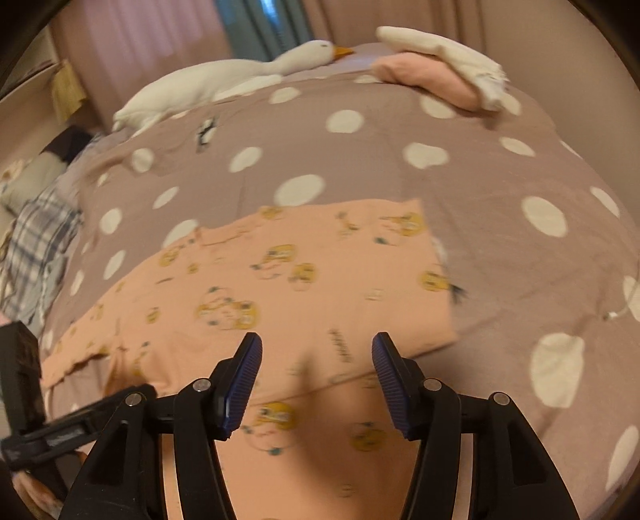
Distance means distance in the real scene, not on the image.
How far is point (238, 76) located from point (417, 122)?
0.578 metres

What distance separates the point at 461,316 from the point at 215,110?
25.91 inches

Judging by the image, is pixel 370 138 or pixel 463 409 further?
pixel 370 138

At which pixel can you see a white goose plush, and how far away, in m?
(224, 83), 0.533 m

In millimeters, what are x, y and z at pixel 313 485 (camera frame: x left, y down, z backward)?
(5, 151, -131)

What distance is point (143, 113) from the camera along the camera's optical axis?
476mm

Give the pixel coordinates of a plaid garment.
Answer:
[36, 240]

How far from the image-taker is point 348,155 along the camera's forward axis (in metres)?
0.346

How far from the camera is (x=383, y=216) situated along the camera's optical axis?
25.7 cm

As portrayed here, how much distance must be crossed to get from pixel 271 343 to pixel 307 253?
0.098 m

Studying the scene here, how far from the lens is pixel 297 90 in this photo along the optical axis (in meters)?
0.445

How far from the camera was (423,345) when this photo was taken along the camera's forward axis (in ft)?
0.573

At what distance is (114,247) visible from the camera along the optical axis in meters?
0.409

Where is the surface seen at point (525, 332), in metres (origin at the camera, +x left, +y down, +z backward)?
(-0.175, 0.048, -0.152)

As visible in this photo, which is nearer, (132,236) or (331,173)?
(331,173)

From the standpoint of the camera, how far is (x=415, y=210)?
0.830 ft

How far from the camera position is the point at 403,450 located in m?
0.133

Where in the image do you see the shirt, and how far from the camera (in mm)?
(303, 288), 228 mm

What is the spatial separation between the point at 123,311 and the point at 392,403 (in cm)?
37.0

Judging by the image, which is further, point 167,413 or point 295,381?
point 295,381
